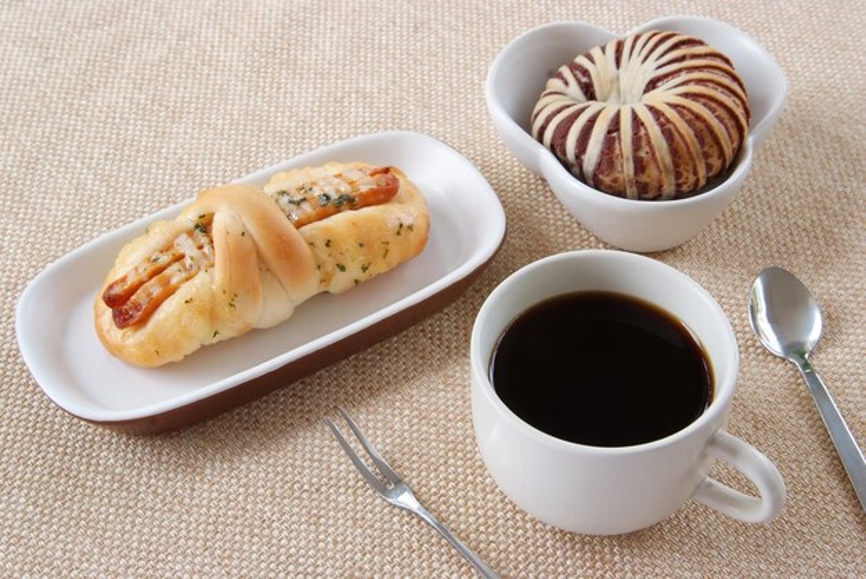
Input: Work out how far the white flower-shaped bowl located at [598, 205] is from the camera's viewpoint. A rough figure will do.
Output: I'd estimate 56 centimeters.
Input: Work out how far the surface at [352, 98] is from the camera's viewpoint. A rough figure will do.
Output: I'd estimate 66 centimeters.
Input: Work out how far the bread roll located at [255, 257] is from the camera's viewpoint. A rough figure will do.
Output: I'd estimate 54 centimeters.
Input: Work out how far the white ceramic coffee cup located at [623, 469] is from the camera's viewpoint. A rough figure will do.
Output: I'd estimate 44 centimeters.
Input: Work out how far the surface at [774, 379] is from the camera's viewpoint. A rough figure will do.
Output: I'd estimate 54 centimeters.
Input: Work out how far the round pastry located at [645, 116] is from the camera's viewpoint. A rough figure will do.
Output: I'd estimate 56 centimeters.
